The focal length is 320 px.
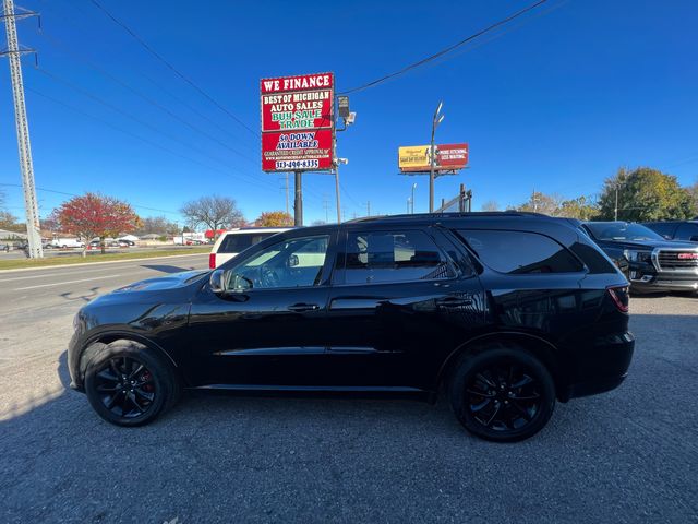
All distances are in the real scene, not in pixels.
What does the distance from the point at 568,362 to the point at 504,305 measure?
2.26 ft

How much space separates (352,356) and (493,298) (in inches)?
46.7

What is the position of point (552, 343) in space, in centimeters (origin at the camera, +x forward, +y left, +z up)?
(249, -157, -63)

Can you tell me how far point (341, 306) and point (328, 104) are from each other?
55.3 ft

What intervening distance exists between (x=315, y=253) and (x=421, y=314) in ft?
3.51

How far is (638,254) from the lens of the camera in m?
7.22

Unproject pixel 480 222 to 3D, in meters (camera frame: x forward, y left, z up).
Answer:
(2.71, -1.10, 0.33)

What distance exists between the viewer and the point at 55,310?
7594mm

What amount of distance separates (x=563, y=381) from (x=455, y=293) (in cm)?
111

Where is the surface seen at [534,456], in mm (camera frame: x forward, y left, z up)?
(2369, -1361, -1425)

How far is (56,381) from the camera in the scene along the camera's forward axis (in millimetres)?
3723

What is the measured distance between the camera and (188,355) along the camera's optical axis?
2738 mm

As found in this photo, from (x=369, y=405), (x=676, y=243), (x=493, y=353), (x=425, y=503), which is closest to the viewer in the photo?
(x=425, y=503)

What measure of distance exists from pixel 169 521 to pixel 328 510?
930 mm

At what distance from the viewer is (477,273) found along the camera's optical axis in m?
2.55

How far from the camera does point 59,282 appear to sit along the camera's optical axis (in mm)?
13055

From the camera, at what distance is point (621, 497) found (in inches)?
78.6

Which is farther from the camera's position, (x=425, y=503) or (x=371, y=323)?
(x=371, y=323)

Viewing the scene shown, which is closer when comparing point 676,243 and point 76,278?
point 676,243

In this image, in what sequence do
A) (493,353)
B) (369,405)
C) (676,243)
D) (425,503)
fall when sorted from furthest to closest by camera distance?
(676,243), (369,405), (493,353), (425,503)

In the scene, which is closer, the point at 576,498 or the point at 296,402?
the point at 576,498

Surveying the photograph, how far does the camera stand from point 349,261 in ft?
8.93

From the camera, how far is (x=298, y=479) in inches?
86.6
